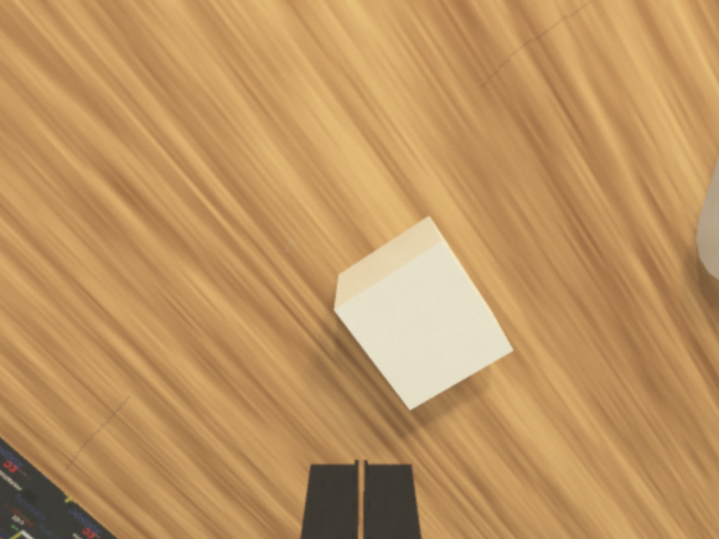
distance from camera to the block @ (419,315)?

166 millimeters

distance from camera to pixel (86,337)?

205 millimeters

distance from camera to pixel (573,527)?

233 millimeters

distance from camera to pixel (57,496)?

1288 millimeters

